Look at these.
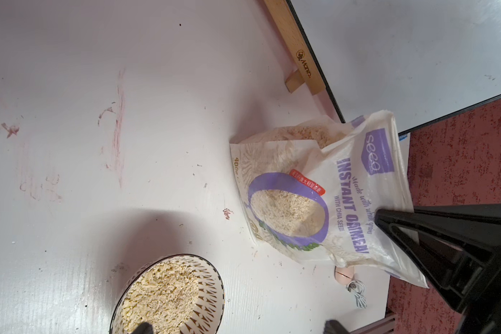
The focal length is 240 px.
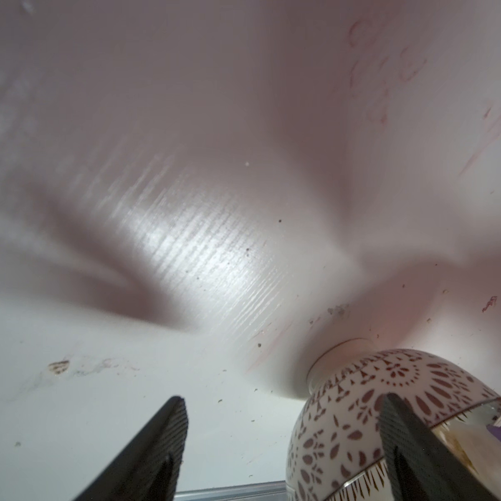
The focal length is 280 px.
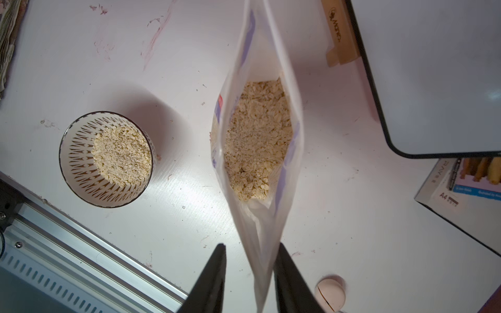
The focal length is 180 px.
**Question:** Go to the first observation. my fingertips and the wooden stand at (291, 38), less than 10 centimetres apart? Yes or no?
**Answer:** no

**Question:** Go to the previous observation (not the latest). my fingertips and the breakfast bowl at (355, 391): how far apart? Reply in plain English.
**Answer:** The breakfast bowl at (355, 391) is 4.2 centimetres away.

